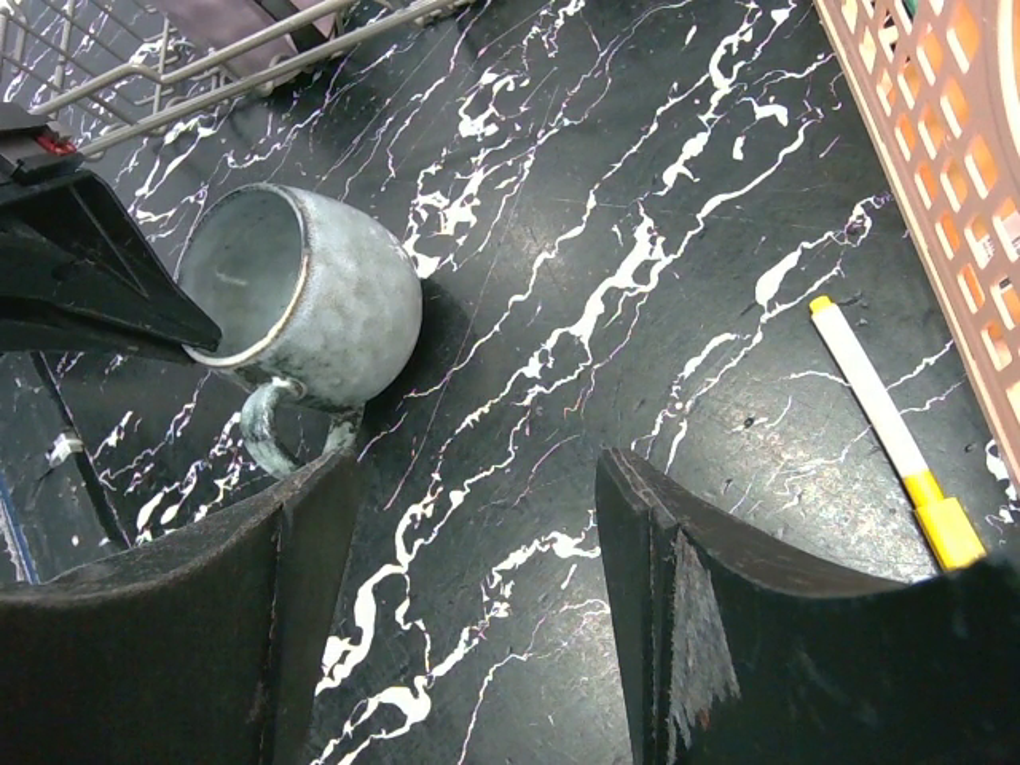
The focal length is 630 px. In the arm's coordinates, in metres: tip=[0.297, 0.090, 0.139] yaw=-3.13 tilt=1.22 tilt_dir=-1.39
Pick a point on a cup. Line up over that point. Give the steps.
Cup: pixel (309, 287)
Spot straight below the gripper: (610, 512)
Offset right in the image ≈ -0.088 m
Offset up in the image ≈ 0.079 m
Image right, in the arm's axes = (cos(yaw), sin(yaw)) = (cos(-3.13), sin(-3.13)) = (-1.000, -0.012)
Image up, in the arm's axes = (-sin(yaw), cos(yaw)) = (0.012, -1.000)
Move = offset right × image right + offset up × image up = -0.088 × (-1.000, -0.012) + 0.079 × (0.012, -1.000) = (0.089, -0.078) m
Goal = tip + move = (0.297, 0.090) + (0.089, -0.078) = (0.386, 0.012) m
Distance to move = √(0.089² + (-0.078)²) = 0.118 m
Lined up before moving (within 0.02 m)? 0.118 ≥ 0.02, so no
